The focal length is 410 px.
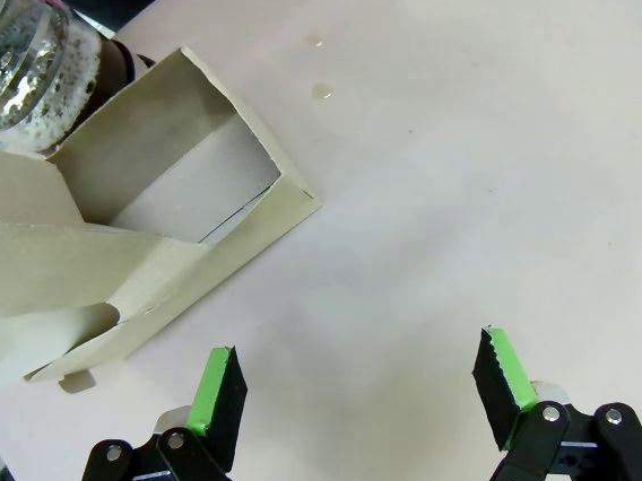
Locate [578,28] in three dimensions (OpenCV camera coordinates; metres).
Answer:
(0.182, -0.153, 0.223)

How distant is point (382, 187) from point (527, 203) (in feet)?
0.29

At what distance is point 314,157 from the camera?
0.25 metres

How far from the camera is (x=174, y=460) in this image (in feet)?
0.27

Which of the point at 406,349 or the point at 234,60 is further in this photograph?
the point at 234,60

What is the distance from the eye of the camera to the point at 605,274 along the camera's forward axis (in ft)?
0.69

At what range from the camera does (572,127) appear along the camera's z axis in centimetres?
22.2

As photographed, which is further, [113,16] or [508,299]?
[113,16]

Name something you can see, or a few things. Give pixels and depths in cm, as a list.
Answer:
- carrier (178, 197): 26.3 cm

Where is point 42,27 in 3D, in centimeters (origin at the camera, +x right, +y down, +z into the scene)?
(-15.1, -11.5, 16.2)

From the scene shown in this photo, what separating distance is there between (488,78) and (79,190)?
0.864 ft

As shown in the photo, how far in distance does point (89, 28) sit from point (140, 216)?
0.435ft

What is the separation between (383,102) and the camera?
0.24m

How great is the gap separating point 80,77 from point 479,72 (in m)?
0.24

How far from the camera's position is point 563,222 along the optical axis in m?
0.22

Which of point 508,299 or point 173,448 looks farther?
point 508,299

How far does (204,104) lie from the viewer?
22.7 centimetres

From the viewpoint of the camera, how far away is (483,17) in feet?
0.78
